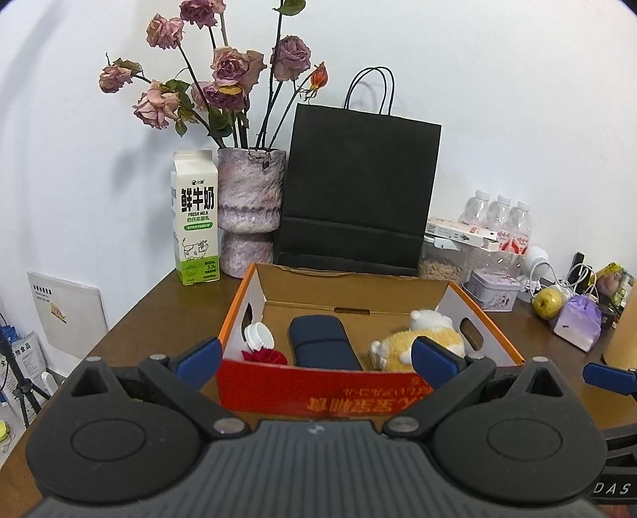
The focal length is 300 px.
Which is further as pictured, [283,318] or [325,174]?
[325,174]

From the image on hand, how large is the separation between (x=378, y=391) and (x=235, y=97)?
410mm

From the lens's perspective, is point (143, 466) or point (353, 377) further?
point (353, 377)

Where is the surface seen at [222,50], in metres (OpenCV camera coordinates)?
(-0.131, -0.298, 0.317)

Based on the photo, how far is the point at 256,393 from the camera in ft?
0.824

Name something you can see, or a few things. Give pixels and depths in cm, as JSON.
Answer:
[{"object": "brown table", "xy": [151, 319], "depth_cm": 38.5}, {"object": "dark blue case", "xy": [323, 343], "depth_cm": 34.3}, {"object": "cardboard box", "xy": [319, 391], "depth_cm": 25.0}]

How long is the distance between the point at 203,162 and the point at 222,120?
0.079 meters

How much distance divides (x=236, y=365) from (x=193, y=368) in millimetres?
136

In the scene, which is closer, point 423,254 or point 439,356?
point 439,356

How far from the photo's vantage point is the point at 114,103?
52.1 centimetres

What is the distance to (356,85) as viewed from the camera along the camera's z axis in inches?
20.28

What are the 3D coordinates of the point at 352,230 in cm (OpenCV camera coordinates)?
(6.2, -6.2, 51.0)

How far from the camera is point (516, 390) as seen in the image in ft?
0.216

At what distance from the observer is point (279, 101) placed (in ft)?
1.731

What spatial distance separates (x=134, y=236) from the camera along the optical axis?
64.6 cm

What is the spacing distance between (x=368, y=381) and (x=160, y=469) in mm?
229

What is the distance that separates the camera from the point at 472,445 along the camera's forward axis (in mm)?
47

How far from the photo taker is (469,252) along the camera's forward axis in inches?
20.11
